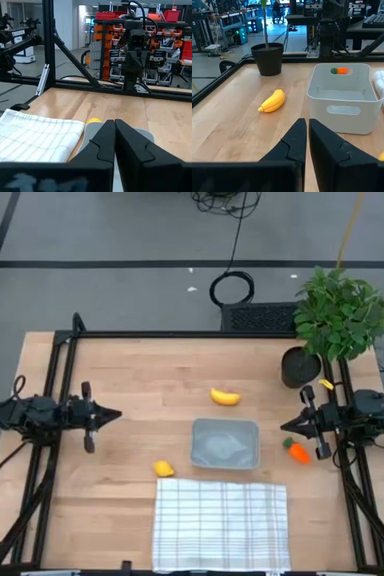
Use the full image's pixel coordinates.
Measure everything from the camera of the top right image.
Ignore everything else; how wide is the banana @ [272, 100]? Tell me briefly. It's about 0.037 metres across.
distance from camera to the banana @ [272, 100]? Tell me briefly. Looks like 0.428 metres.
How far would I have to move to get from the white tub @ [343, 96] to the banana @ [272, 100] in a straight line? Tell me briefly. The distance is about 0.190 metres.
